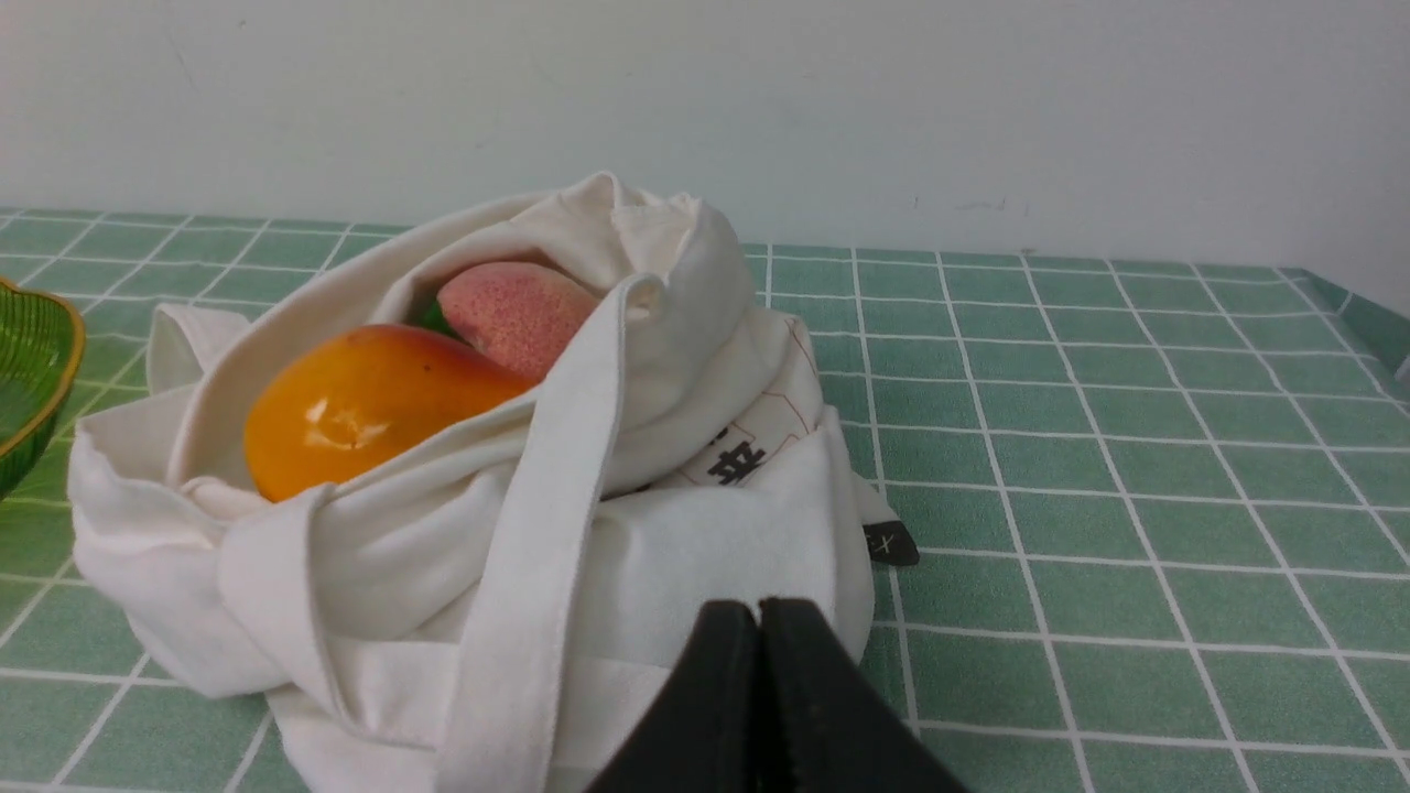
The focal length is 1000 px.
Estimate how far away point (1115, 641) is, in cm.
34.3
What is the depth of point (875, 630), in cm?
34.5
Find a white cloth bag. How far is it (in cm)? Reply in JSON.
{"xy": [683, 552], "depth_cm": 25.1}
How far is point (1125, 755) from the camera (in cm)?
30.5
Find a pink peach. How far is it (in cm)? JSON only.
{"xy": [518, 315], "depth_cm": 34.6}
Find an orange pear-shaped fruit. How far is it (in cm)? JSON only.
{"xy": [362, 402], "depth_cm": 28.1}
